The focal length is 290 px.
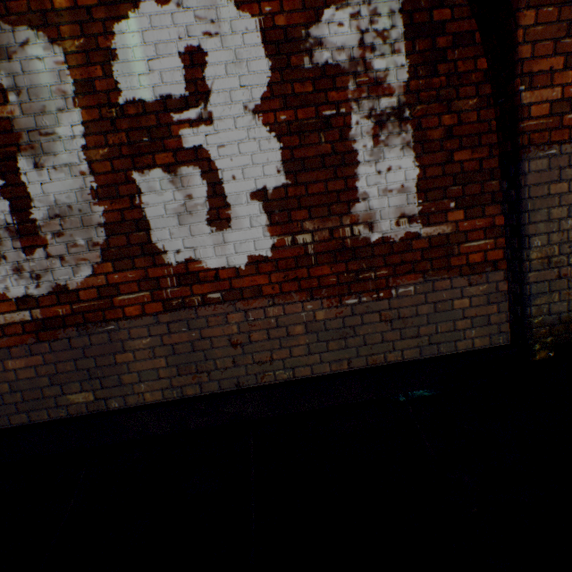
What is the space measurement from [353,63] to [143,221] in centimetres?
197

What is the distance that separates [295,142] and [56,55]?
1776 mm

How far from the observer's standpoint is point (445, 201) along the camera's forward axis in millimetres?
2305

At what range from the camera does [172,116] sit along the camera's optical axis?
2.11 metres

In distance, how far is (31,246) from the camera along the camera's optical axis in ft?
7.13

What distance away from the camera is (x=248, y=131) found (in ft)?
7.06

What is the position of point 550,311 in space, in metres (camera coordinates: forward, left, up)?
(2.28, -2.11, -0.20)

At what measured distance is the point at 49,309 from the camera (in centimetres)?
224

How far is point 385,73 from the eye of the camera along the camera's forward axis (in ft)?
7.07

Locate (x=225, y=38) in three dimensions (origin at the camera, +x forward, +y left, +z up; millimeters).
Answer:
(2062, 435, 1782)

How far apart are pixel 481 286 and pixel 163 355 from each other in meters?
2.71

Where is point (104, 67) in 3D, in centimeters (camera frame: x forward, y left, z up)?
(204, 130, 156)

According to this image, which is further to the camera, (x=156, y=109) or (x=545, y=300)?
(x=545, y=300)

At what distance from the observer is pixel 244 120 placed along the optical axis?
2.14 metres

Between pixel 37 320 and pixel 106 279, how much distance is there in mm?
640

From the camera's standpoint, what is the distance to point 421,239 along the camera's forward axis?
2.33 metres

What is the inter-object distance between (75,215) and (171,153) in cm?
87

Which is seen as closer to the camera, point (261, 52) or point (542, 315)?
point (261, 52)

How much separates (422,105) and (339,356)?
2.08 m

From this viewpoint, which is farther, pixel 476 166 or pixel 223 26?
pixel 476 166

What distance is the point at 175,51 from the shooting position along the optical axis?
2055mm
